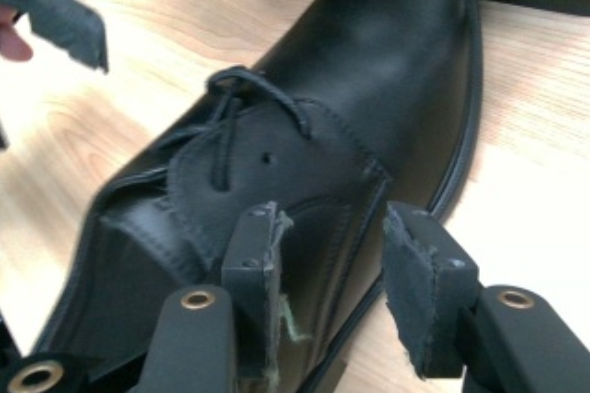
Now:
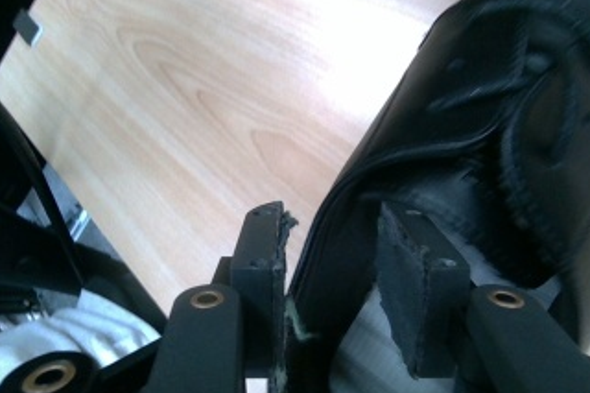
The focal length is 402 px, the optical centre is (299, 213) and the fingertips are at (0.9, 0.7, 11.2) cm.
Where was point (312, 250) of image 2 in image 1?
[79, 274]
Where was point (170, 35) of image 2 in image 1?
[78, 108]
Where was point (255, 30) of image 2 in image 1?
[144, 103]
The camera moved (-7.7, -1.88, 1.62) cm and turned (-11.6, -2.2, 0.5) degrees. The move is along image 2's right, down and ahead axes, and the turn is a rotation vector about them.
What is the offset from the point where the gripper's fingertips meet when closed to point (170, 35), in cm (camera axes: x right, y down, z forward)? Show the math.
Same point in image 1: (78, 108)
Lens distortion: small
With the camera's turn undone = (78, 108) rotated by (11.6, 2.2, -0.5) degrees = (80, 20)
Parallax in x = 80 − 170 = -90 px
Pixels from centre = 80 − 299 = -219 px
Depth = (focal length × move right − pixels from centre × move ahead) ÷ parallax = (402 × (-7.7) − (-219) × 1.62) ÷ (-90) = (-3095.4 − (-354.78)) ÷ (-90) = -2740.62 ÷ (-90) = 30.5 cm
Right of the camera = (x − centre x) × depth ÷ focal length = (170 − 299) × 30.5 ÷ 402 = -9.8 cm
Down from the camera = (y − centre y) × depth ÷ focal length = (35 − 213) × 30.5 ÷ 402 = -13.5 cm
From the fingertips = (right, down, depth) − fingertips = (-9.8, -13.5, 30.5) − (0.9, 0.7, 11.2) = (-10.7, -14.2, 19.3) cm
Is that point where the fingertips would close? no
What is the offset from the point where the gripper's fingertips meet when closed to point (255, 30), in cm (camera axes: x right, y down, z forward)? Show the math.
Same point in image 1: (144, 103)
Lens distortion: small
With the camera's turn undone = (144, 103) rotated by (11.6, 2.2, -0.5) degrees = (149, 13)
Parallax in x = 149 − 255 = -106 px
Pixels from centre = 149 − 299 = -150 px
Depth = (focal length × move right − pixels from centre × move ahead) ÷ parallax = (402 × (-7.7) − (-150) × 1.62) ÷ (-106) = (-3095.4 − (-243)) ÷ (-106) = -2852.4 ÷ (-106) = 26.9 cm
Right of the camera = (x − centre x) × depth ÷ focal length = (255 − 299) × 26.9 ÷ 402 = -2.9 cm
Down from the camera = (y − centre y) × depth ÷ focal length = (30 − 213) × 26.9 ÷ 402 = -12.2 cm
From the fingertips = (right, down, depth) − fingertips = (-2.9, -12.2, 26.9) − (0.9, 0.7, 11.2) = (-3.8, -12.9, 15.7) cm
Is that point where the fingertips would close? no
